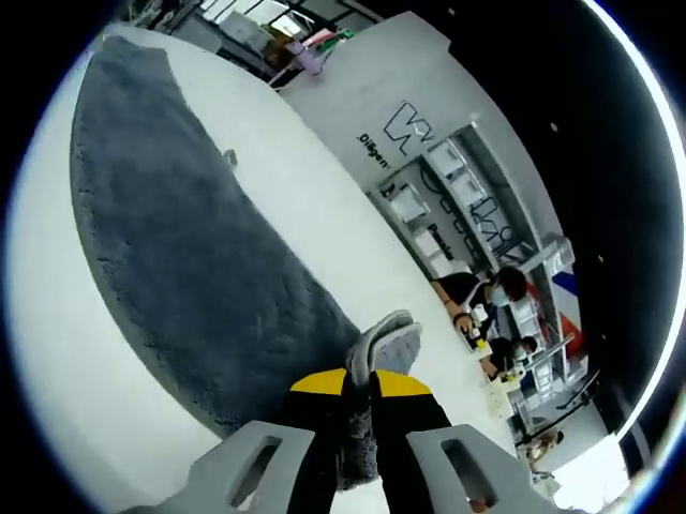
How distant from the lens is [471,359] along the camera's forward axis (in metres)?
0.81

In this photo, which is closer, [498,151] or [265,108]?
[265,108]

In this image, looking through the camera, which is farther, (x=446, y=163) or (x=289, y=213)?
(x=446, y=163)

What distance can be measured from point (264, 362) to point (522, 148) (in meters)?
3.21

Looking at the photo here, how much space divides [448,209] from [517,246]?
3.515 feet

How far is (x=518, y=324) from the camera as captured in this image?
84.98 inches

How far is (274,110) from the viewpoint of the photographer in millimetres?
535

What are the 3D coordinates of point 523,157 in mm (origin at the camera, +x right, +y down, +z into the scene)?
(2081, -1371, 2008)

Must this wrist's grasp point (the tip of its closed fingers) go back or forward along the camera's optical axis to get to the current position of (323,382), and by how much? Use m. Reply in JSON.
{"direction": "back", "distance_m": 0.038}

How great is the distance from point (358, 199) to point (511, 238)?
2.59m

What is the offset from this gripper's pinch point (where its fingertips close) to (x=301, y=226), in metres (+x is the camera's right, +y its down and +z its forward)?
(-0.081, -0.108, 0.153)

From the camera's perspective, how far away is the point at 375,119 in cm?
216.2

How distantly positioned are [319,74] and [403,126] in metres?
1.21

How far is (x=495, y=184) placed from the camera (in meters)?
2.03

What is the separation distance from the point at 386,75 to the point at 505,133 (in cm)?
157.5

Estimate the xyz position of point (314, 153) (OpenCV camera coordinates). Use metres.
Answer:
(-0.119, -0.324, 0.579)

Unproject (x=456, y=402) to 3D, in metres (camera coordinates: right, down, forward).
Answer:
(0.206, 0.279, 0.377)

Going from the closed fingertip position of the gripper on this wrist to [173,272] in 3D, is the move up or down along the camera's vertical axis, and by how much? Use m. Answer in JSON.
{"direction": "up", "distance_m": 0.053}

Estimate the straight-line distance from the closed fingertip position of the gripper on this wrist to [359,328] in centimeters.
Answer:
12.7

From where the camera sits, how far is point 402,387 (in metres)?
0.09

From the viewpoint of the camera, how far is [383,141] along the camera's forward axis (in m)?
2.26

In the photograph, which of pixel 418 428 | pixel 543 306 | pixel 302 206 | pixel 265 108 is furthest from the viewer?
pixel 543 306

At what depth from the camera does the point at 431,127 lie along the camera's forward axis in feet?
6.92

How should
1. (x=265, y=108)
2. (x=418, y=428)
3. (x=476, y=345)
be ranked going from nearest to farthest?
(x=418, y=428), (x=265, y=108), (x=476, y=345)

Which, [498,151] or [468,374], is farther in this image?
[498,151]

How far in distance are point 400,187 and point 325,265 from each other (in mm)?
2364

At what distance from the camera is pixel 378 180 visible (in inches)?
95.26
